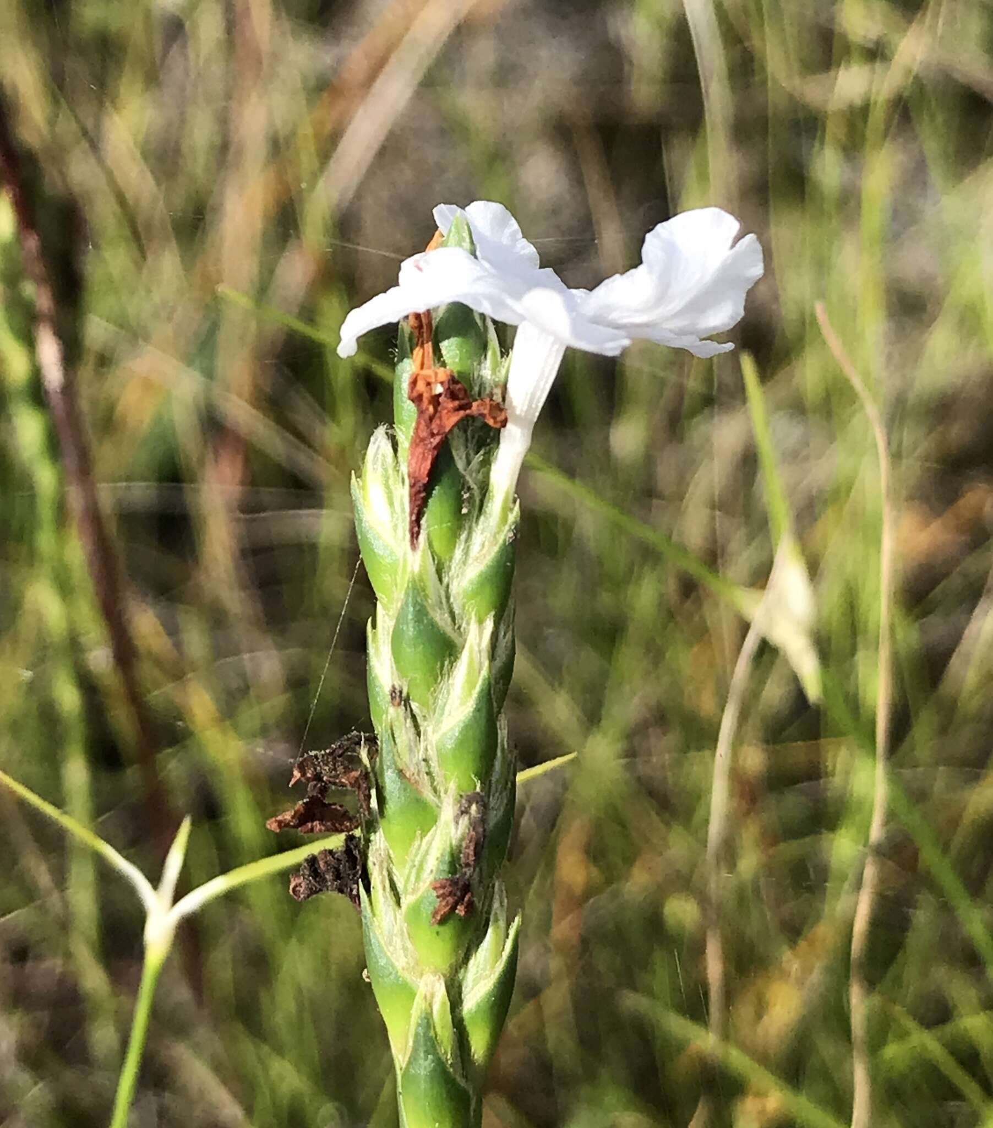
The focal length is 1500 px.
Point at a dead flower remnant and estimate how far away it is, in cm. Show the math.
Location: (436, 414)
Endpoints: (414, 547), (432, 240)
Size in the image = sqrt((432 - 414)^2 + (547 - 240)^2) = 308 px
Physical size ≈ 1.6 cm
Depth = focal length * physical size / size in the image = 1500 * 1.6 / 308 = 7.8 cm
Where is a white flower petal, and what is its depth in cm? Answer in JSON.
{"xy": [435, 292], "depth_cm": 7.2}
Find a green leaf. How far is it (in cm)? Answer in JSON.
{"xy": [387, 981], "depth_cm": 8.4}
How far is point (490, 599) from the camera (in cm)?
7.8
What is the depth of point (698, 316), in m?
0.082
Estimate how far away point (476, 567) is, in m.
0.078
